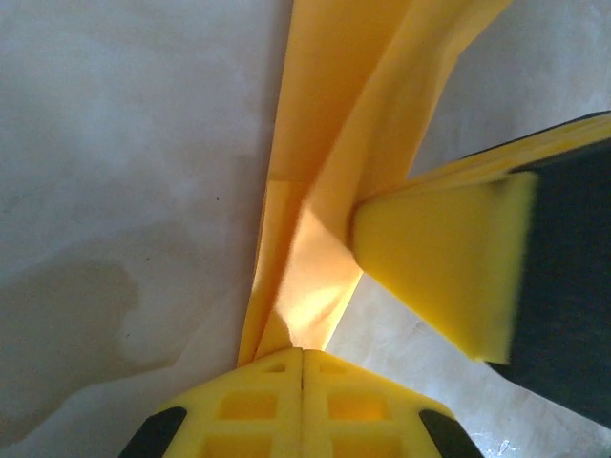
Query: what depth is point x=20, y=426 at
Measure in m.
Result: 0.062 m
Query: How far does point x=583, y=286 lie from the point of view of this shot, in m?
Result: 0.056 m
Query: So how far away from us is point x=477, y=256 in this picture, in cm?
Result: 6.3 cm
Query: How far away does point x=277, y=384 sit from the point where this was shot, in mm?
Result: 72 mm
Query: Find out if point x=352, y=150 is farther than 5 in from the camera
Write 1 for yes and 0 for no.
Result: 0
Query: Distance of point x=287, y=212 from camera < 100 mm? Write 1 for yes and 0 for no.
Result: 1
